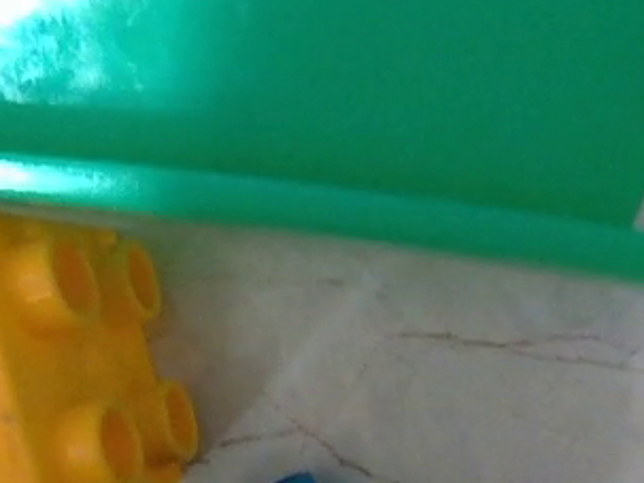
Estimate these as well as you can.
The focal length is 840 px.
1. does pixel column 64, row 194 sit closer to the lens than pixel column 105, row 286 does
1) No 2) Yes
2) Yes
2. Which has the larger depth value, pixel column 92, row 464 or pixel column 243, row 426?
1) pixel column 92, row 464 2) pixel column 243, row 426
2) pixel column 243, row 426
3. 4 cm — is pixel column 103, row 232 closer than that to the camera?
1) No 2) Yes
1) No
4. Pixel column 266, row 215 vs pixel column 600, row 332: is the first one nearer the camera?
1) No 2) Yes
2) Yes
